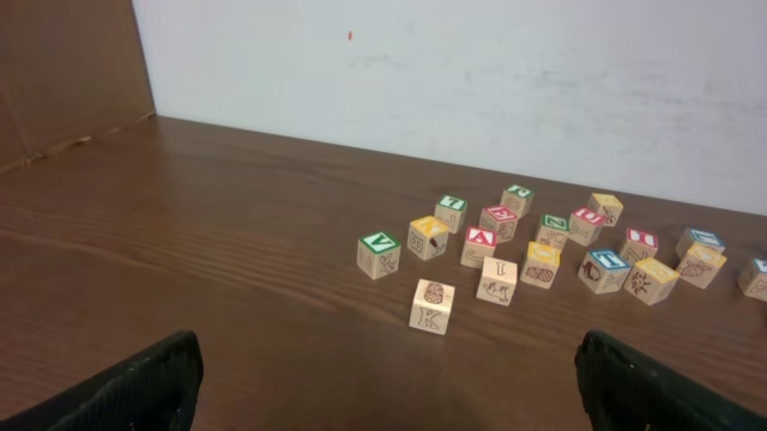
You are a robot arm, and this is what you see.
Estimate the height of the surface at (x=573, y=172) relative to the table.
It's 17 millimeters up.
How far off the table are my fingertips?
The tips are 167 millimeters up.
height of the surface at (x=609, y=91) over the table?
Its height is 140 millimeters.
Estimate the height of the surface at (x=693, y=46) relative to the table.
It's 206 millimeters up.
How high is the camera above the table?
The camera is at 246 millimeters.
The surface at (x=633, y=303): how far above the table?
It's 0 millimeters up.
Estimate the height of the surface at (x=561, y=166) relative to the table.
Its height is 23 millimeters.
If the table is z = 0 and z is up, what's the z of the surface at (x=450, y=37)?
It's 181 millimeters up.
